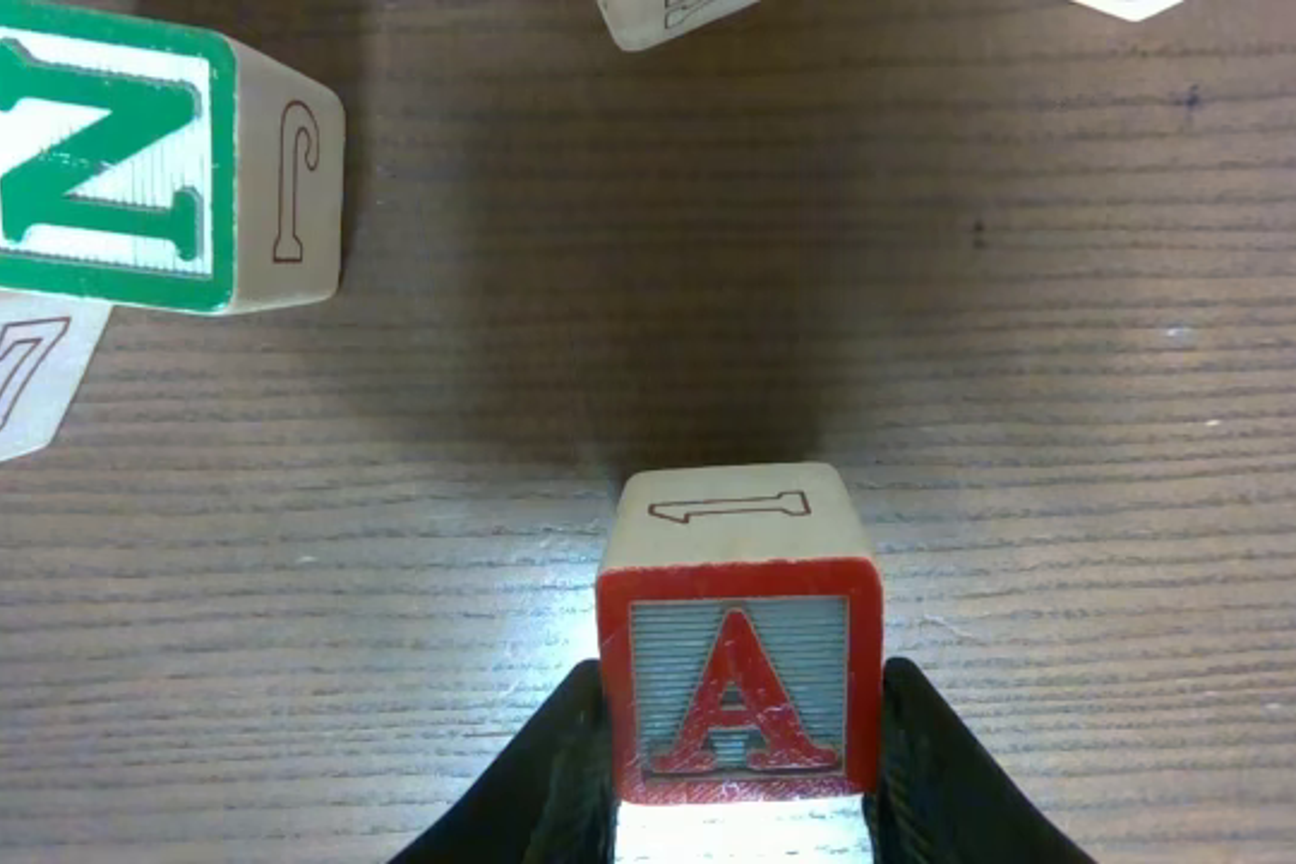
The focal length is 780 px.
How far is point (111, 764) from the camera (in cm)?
12.8
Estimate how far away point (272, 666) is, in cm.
12.7
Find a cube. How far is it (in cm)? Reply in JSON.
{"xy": [27, 334], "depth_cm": 9.8}
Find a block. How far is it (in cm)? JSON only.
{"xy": [735, 586], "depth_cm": 8.1}
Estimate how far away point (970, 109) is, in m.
0.117
